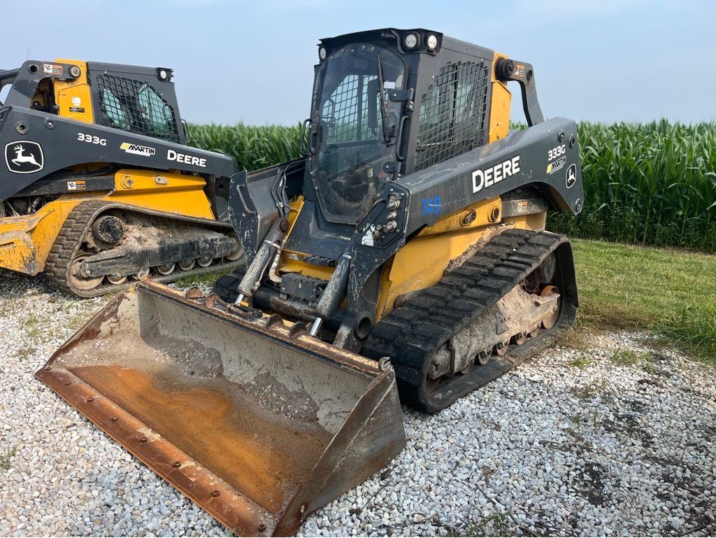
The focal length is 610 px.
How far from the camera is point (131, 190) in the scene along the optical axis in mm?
6734

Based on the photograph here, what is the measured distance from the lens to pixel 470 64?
4.32 m

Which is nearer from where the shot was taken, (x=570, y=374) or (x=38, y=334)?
(x=570, y=374)

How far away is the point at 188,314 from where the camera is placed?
161 inches

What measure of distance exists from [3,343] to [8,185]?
181cm

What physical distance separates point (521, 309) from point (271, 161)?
28.3 feet

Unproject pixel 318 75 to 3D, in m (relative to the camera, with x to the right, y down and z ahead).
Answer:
(-0.29, -1.44, 4.55)

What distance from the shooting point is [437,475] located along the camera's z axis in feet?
9.97

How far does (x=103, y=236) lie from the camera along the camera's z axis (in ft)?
20.3

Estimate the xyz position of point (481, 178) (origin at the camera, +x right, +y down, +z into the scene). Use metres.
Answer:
(0.81, -0.59, 3.99)

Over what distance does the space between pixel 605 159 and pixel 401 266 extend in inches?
258

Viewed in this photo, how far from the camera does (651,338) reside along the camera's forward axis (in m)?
5.07

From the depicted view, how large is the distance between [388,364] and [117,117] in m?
5.49

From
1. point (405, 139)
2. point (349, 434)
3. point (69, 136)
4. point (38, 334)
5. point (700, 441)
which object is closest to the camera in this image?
point (349, 434)

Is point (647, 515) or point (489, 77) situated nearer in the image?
point (647, 515)

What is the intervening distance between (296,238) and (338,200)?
42 centimetres

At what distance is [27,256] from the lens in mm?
5891

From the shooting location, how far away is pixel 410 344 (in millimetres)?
3420

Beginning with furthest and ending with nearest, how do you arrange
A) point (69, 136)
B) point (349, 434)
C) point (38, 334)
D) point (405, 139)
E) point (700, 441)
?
point (69, 136) > point (38, 334) > point (405, 139) > point (700, 441) > point (349, 434)

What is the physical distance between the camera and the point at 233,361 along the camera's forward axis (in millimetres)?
3834

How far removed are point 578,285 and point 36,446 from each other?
17.2ft

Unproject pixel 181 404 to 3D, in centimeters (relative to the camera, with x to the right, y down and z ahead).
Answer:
(-103, 79, 356)

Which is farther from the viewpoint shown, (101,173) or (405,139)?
(101,173)
